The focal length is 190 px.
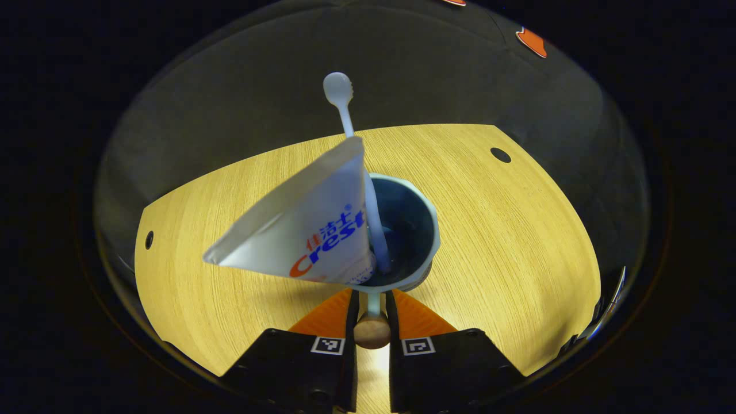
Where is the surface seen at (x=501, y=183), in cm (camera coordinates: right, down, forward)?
(31.3, -7.3, 34.6)

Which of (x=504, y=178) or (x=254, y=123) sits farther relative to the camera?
(x=504, y=178)

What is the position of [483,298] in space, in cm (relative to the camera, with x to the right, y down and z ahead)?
(18.2, 15.7, 21.6)

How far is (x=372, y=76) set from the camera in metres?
0.27

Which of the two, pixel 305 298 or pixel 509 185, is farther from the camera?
pixel 509 185

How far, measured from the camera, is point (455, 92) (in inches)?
13.11

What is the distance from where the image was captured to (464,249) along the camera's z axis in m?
0.26

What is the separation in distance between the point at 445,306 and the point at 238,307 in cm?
32.5

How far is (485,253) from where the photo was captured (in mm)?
259

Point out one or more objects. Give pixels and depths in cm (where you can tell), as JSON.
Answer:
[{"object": "white toothpaste tube", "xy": [310, 230]}, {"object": "white toothbrush", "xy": [339, 92]}, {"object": "wooden table", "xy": [517, 241], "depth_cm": 26.6}, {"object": "blue cup", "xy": [424, 202]}]

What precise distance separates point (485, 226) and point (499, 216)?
52 mm

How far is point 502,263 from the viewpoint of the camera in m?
0.25

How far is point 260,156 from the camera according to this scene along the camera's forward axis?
38.4 cm

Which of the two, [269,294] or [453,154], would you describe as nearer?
[269,294]

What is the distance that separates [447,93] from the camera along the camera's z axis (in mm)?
334

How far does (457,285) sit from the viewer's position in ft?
0.76

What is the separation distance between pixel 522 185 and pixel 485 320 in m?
0.38

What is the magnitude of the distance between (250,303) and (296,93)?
1.456 feet
